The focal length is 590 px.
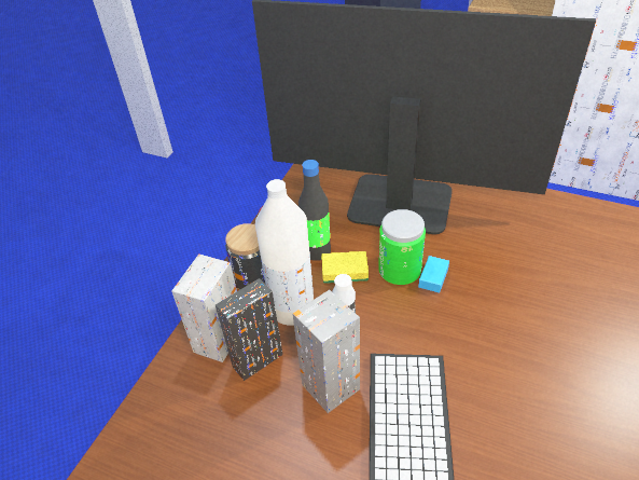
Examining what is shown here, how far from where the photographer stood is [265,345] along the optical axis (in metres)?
1.041

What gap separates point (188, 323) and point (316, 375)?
25.1 cm

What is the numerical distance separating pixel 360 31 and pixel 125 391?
4.301 ft

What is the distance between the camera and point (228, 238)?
1.143 metres

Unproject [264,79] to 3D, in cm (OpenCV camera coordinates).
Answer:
(-11.3, -32.9, 123.2)

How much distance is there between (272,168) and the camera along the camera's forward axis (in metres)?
2.592

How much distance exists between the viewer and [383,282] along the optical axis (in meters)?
1.210

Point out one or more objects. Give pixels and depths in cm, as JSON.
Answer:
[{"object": "block", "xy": [433, 274], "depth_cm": 118.3}, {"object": "bottle", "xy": [315, 211], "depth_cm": 116.4}, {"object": "jar", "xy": [401, 246], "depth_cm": 111.8}, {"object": "sponge", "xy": [345, 264], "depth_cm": 121.1}]

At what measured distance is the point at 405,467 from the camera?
91.4 cm

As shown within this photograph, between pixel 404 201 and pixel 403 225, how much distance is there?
20.7 centimetres

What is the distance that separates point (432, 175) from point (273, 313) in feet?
1.654

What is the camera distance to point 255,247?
1125 millimetres

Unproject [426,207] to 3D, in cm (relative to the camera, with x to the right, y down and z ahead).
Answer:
(24.0, -7.2, 134.7)

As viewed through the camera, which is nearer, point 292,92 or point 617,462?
point 617,462

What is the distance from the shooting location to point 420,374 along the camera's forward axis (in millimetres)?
1032

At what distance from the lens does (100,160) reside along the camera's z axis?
2.705 m
